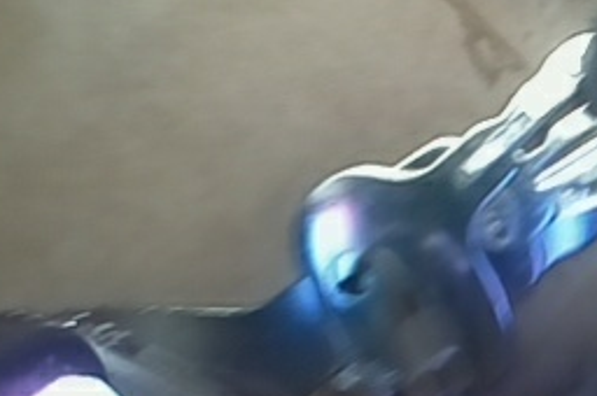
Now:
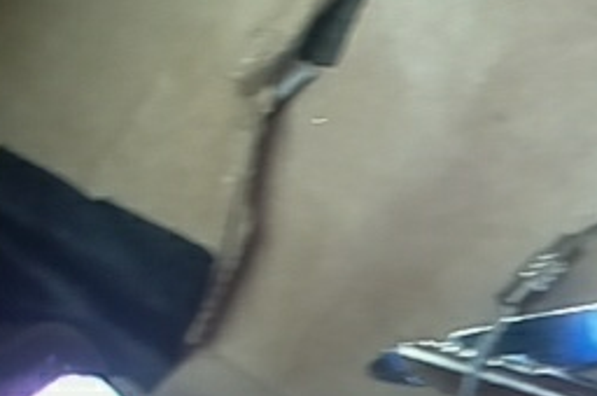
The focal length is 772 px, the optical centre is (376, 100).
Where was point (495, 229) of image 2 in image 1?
[118, 209]
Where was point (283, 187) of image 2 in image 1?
out of view
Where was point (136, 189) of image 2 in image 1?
out of view
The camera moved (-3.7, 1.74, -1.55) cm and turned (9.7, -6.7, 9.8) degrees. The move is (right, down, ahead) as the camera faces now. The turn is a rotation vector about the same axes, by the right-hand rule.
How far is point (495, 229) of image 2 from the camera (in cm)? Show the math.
Match in image 1: (118, 209)
Lens distortion: small
With the camera's turn undone = (118, 209) rotated by (-9.7, 6.7, -9.8) degrees = (239, 377)
Disparity in x = 239 - 495 = -256 px
Pixels from centre = 239 - 376 = -137 px
Depth = (focal length * move right - pixels from centre * move ahead) / disparity = (772 * (-3.7) - (-137) * (-1.55)) / (-256) = (-2856.4 - 212.35) / (-256) = -3068.75 / (-256) = 12.0 cm
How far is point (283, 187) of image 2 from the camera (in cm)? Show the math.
Match in image 1: out of view, so can't triangulate
Estimated depth ~ 12.5 cm
